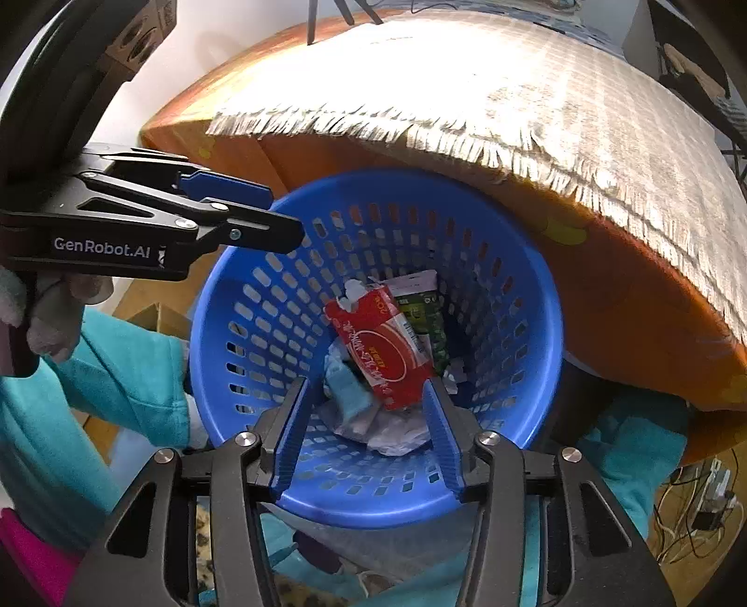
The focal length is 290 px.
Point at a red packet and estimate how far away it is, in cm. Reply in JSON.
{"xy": [377, 334], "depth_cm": 31.0}
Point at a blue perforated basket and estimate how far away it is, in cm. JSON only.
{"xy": [260, 331], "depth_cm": 25.8}
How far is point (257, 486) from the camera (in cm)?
6.2
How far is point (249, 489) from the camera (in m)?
0.06
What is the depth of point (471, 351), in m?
0.32
